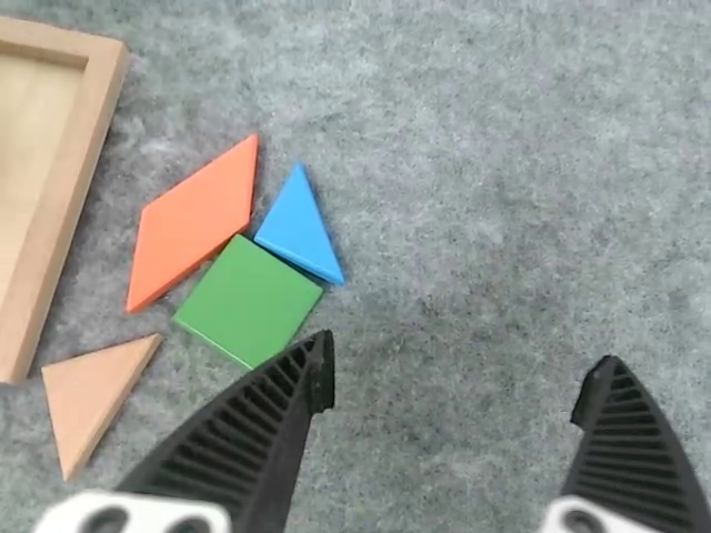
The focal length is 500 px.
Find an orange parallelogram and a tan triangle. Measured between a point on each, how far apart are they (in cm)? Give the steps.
Orange parallelogram: pixel (191, 235), depth ≈ 16.9 cm
Tan triangle: pixel (94, 389), depth ≈ 15.4 cm
Gap across the image ≈ 5.4 cm
Depth gap = 16.9 − 15.4 = 1.5 cm
Distance = √(gap across the image² + depth gap²) = √(5.4² + 1.5²) = 5.6 cm
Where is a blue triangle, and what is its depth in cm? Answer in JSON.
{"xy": [298, 228], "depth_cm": 17.6}
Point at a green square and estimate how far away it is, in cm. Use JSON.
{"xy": [250, 303], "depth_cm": 16.7}
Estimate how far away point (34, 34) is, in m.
0.178
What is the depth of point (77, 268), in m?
0.170
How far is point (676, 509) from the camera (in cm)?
7.8
